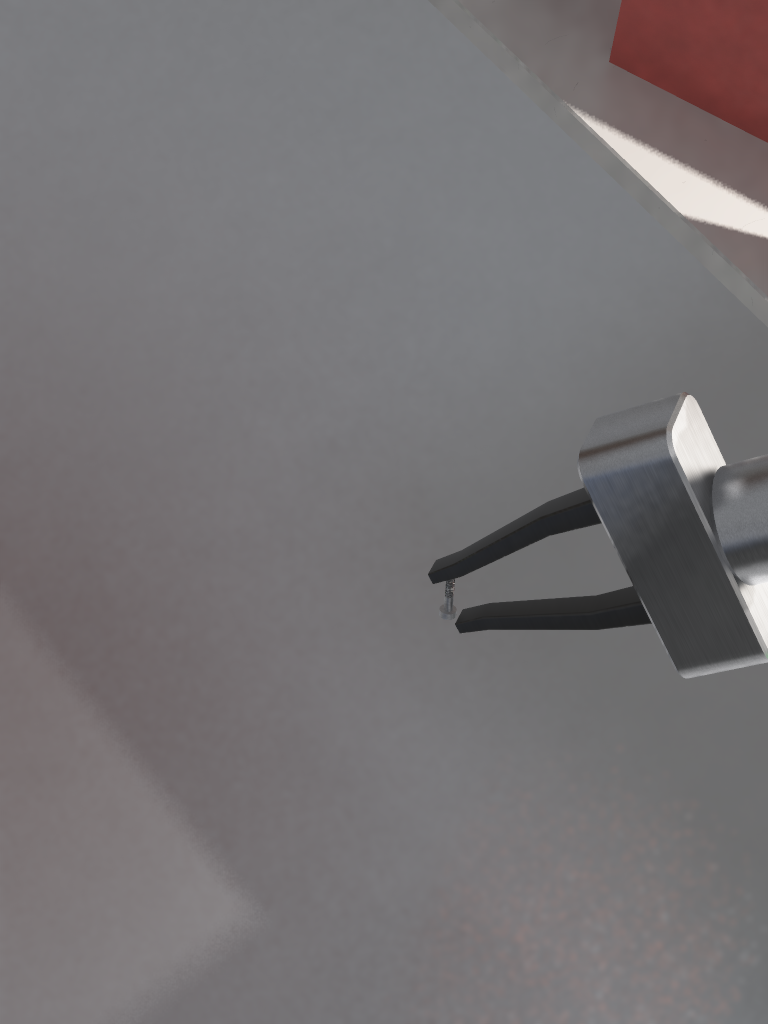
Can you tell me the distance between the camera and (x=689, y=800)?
1816 mm

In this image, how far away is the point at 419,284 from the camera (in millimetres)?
2062

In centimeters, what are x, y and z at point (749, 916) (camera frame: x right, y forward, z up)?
(35.9, 176.9, -39.7)

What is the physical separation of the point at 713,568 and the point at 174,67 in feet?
4.850

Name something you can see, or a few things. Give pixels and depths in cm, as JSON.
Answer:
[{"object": "bolt", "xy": [448, 607], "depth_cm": 98.5}]

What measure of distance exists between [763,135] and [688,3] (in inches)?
4.90

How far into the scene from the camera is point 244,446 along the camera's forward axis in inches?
77.63

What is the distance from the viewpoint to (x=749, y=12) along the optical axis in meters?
1.251

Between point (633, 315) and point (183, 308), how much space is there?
1.679 feet

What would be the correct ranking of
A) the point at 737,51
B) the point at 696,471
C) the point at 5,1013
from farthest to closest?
the point at 5,1013
the point at 737,51
the point at 696,471

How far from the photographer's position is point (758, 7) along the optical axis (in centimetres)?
124.3

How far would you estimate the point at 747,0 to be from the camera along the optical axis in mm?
1243

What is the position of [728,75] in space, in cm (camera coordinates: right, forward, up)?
(25.2, 131.5, 31.9)

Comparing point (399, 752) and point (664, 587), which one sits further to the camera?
point (399, 752)

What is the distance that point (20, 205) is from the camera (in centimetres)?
209.6

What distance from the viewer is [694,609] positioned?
2.948 feet

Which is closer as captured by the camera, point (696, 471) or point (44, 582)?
point (696, 471)

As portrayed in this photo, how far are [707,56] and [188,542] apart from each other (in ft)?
2.753
